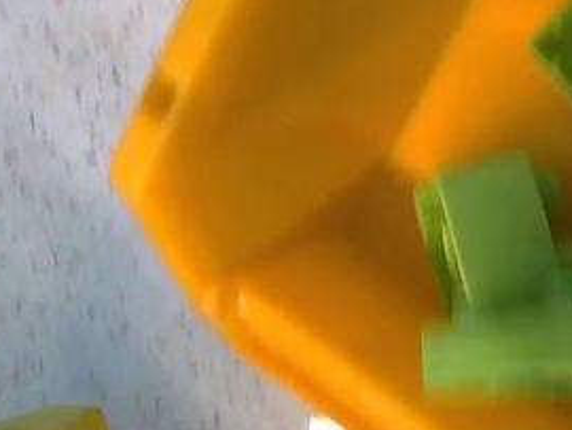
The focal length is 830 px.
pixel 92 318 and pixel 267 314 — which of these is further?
pixel 92 318

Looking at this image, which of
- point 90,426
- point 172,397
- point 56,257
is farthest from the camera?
point 56,257

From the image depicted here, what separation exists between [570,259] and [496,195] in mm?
22

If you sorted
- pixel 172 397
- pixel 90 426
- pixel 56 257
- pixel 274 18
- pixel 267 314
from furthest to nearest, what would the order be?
pixel 56 257 > pixel 172 397 > pixel 267 314 > pixel 274 18 > pixel 90 426

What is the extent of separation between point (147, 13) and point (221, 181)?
0.355ft

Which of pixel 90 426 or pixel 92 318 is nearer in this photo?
pixel 90 426

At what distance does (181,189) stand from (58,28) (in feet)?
0.455

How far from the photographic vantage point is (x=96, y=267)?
26.1 centimetres

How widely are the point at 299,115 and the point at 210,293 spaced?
0.137 feet

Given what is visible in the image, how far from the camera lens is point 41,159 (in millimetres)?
273

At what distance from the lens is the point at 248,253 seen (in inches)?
7.02

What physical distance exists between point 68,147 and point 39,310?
0.052m

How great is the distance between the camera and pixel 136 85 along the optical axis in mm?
250

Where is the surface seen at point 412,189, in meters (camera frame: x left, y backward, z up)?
(-0.030, -0.198, 0.006)

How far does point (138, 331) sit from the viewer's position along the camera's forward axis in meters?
0.252

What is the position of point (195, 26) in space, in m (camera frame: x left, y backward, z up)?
(0.014, -0.137, 0.031)

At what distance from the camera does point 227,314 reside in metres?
0.178

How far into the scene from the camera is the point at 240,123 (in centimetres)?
15.1

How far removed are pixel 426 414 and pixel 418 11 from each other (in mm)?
82

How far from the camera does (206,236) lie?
0.164m

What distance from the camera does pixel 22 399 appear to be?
28.0cm

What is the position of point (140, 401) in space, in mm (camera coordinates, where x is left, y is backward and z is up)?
(40, -252, -53)
